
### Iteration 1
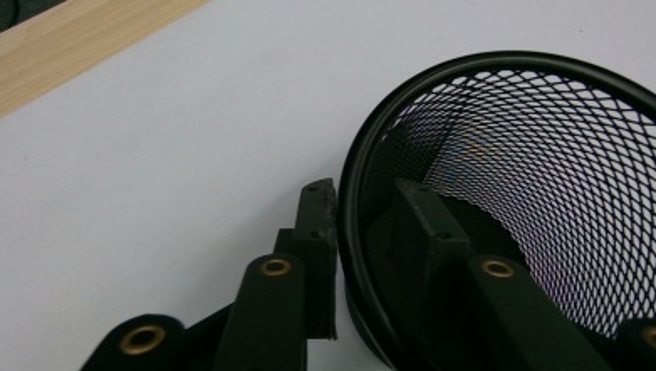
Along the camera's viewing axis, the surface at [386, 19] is 231 millimetres out.
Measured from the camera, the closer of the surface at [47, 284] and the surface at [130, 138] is the surface at [47, 284].
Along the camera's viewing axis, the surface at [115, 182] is 195 millimetres out.
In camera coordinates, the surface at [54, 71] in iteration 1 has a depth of 230 millimetres.

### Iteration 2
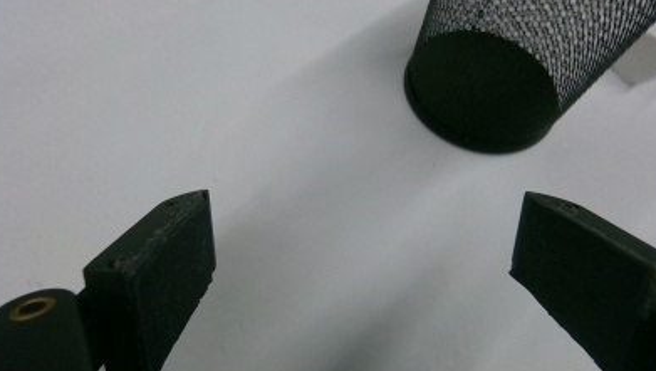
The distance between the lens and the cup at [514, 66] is 149 millimetres.
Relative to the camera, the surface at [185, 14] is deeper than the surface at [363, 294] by 69 millimetres.
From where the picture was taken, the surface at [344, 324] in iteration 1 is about 163 millimetres away.
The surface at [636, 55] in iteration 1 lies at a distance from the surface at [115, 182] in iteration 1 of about 308 millimetres.
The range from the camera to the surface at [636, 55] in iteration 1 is 213 millimetres.
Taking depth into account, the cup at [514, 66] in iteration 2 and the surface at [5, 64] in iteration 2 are 259 millimetres apart.
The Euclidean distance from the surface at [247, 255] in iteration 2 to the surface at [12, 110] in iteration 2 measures 147 millimetres.
